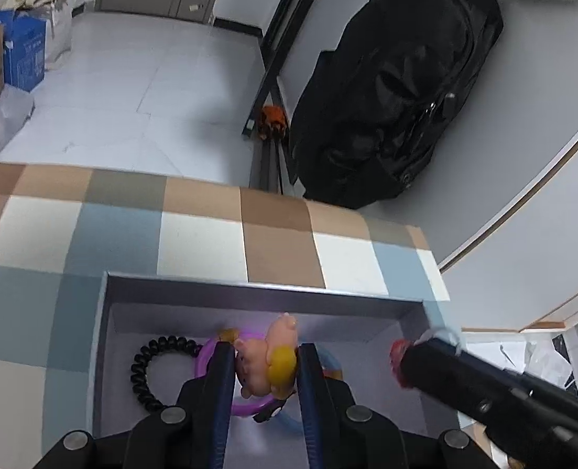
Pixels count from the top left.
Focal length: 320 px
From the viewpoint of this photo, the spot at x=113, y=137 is 33.7 in away.
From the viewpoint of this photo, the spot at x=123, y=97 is 39.5 in away.
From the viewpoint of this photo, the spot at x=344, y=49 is 18.2 in away.
